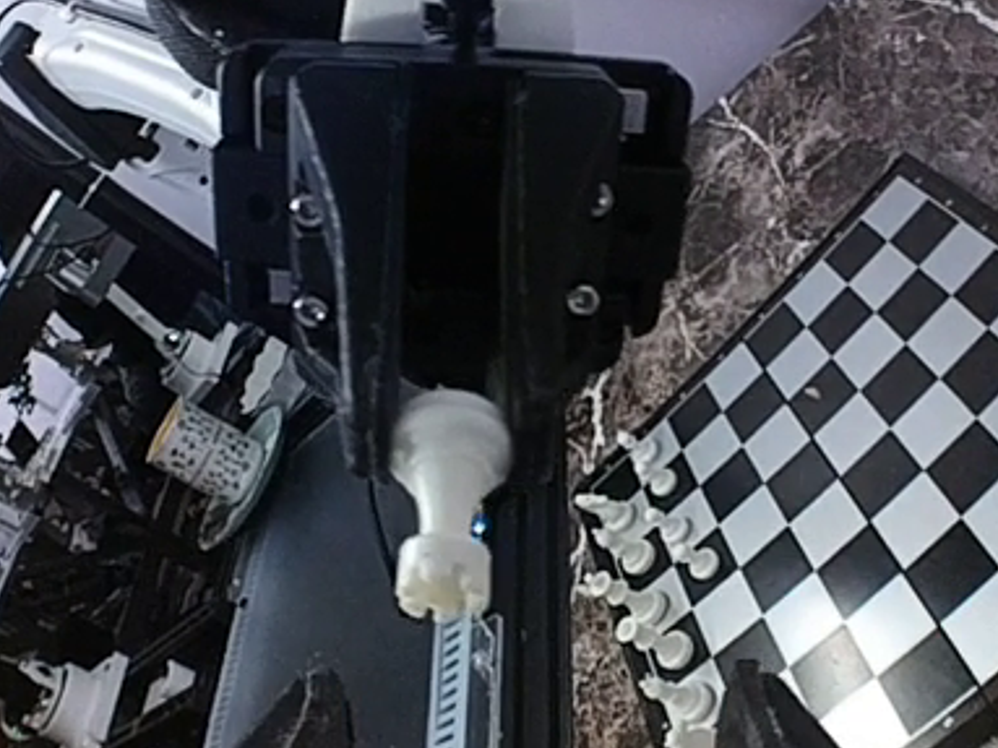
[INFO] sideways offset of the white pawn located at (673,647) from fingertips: Right by 65 millimeters
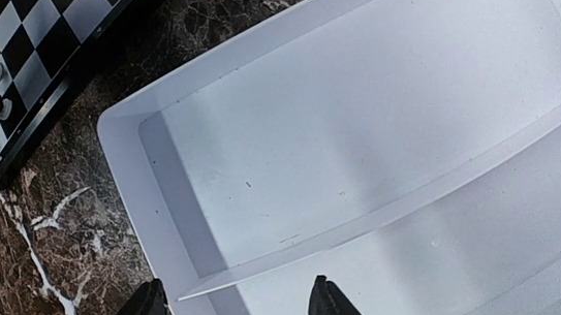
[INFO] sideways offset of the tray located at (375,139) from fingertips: Right by 69 millimeters
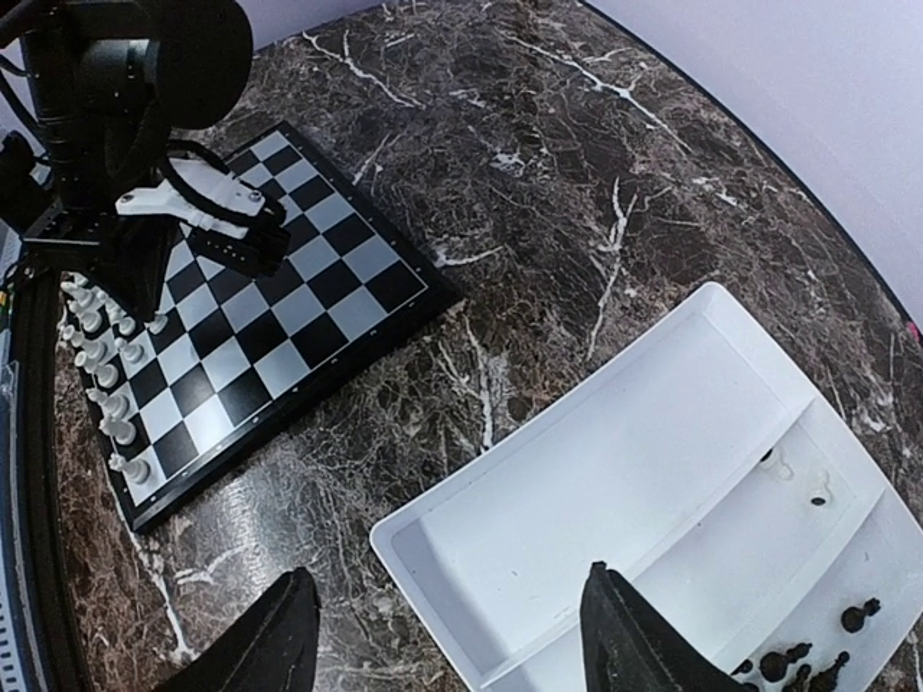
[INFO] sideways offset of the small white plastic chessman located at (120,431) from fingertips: Left by 232 millimeters
